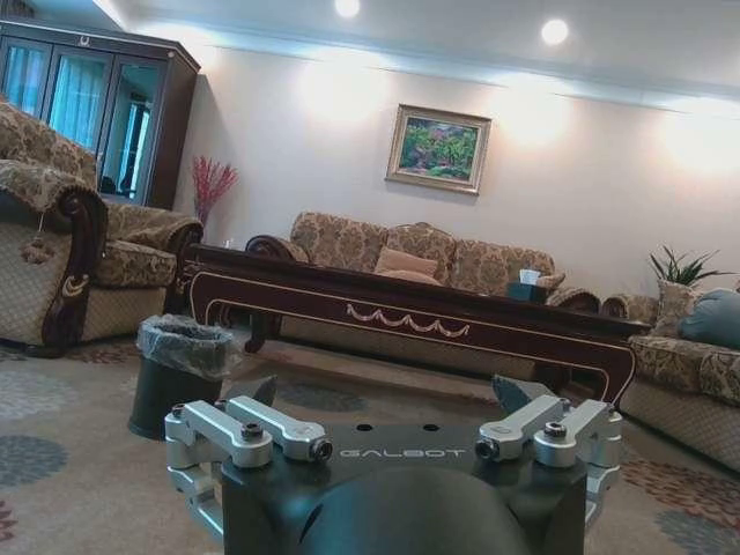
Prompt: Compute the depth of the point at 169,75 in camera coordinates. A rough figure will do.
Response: 3.59 meters.

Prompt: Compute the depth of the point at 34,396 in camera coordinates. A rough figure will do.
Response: 1.27 meters.

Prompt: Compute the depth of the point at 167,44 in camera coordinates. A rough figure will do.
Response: 3.56 meters.

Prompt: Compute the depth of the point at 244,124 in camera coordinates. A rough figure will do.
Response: 3.98 meters.

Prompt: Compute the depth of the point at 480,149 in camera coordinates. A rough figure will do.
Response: 3.81 meters.

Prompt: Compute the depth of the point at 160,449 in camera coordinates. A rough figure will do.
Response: 1.09 meters.

